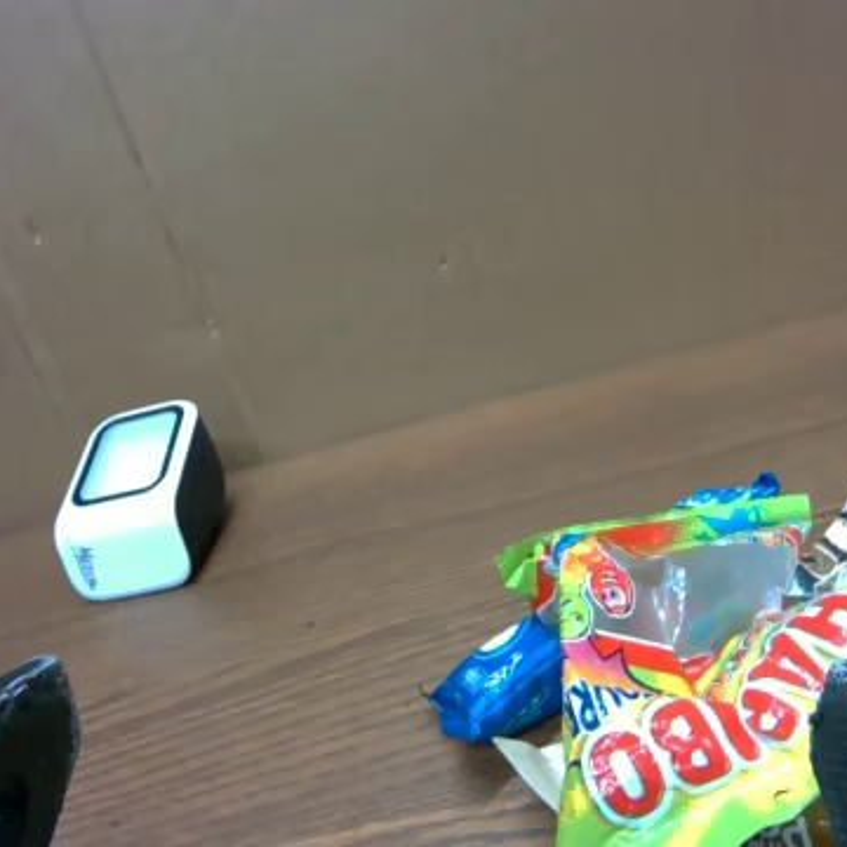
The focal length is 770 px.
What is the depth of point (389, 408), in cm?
64.7
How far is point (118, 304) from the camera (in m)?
0.60
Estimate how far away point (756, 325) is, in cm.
62.7
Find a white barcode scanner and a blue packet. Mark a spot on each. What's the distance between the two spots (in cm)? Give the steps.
White barcode scanner: at (137, 497), depth: about 50.2 cm
Blue packet: at (502, 678), depth: about 30.4 cm
Gap in the image plane: about 23.0 cm
Depth gap = 50.2 - 30.4 = 19.8 cm
Total distance = sqrt(gap in the image plane^2 + depth gap^2) = sqrt(23.0^2 + 19.8^2) = 30.3 cm
